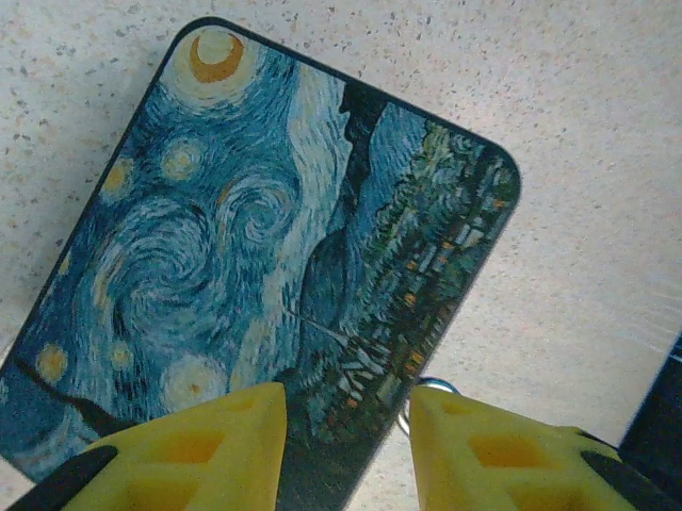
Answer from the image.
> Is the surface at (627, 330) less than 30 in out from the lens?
Yes.
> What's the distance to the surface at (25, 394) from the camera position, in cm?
Approximately 14.9 cm.
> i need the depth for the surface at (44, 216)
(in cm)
Approximately 18.3 cm.
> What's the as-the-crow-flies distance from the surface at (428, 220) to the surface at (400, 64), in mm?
Approximately 156 mm.
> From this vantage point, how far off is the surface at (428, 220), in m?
Approximately 0.133 m.
